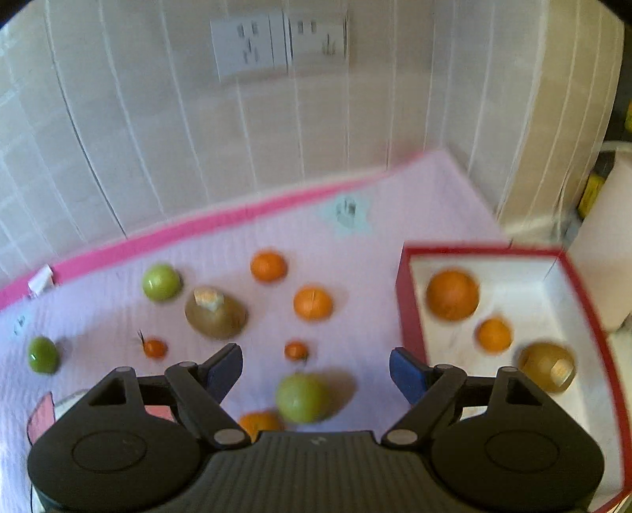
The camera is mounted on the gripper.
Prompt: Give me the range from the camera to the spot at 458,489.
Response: around 0.038 m

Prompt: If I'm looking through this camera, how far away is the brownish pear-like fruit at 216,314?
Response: around 0.272 m

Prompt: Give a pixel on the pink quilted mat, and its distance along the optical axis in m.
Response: 379,236, 0.375 m

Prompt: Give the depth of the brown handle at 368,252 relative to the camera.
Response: not in the image

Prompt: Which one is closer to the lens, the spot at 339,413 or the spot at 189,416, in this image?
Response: the spot at 189,416

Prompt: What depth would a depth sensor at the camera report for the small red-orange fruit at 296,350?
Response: around 0.273 m

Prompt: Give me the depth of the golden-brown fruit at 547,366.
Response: around 0.208 m

